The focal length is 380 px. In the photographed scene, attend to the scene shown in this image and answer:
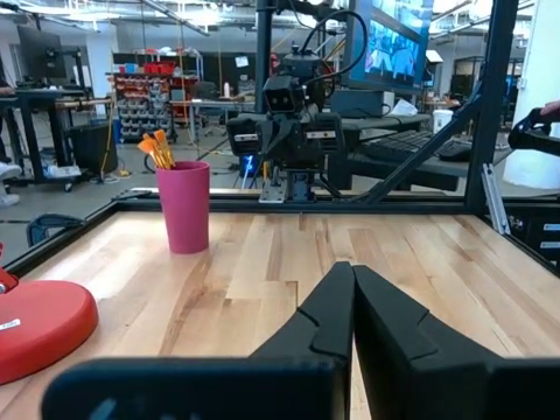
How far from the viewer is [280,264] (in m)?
0.436

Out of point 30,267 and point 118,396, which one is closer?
point 118,396

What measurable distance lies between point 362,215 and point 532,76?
2.538 metres

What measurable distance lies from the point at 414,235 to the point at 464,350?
46.5 cm

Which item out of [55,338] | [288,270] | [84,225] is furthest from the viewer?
[84,225]

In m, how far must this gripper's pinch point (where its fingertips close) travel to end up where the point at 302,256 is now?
0.346

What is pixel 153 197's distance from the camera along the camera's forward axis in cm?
63.6

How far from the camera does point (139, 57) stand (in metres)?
3.746

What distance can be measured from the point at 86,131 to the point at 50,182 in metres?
0.502

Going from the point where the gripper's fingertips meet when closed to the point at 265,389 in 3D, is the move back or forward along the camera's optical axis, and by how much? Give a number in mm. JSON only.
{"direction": "back", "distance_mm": 73}

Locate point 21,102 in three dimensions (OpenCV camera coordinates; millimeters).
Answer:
(-1966, -826, 3085)

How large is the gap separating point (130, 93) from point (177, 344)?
12.514 ft

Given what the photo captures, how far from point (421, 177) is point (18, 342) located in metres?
0.709

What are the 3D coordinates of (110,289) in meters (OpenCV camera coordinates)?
(-0.171, 0.081, 0.401)

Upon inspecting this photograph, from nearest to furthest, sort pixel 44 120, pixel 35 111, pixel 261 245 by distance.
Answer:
pixel 261 245 → pixel 35 111 → pixel 44 120

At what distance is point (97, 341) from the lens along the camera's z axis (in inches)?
13.02

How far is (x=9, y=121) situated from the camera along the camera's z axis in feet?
10.585

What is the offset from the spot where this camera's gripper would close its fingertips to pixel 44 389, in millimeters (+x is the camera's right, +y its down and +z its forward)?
(-190, 110, 181)

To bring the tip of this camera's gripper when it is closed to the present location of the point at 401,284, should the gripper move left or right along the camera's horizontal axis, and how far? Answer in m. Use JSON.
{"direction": "right", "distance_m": 0.109}

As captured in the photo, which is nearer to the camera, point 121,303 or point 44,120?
point 121,303

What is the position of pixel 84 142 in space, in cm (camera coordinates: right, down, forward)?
(-161.8, -56.0, 331.6)

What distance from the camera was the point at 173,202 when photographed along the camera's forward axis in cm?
44.5

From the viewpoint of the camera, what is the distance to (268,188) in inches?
24.08

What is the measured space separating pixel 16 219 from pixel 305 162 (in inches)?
102.19

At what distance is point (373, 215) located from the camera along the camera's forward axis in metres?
0.557

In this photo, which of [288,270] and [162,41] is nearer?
[288,270]

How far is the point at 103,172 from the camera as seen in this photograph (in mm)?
3349
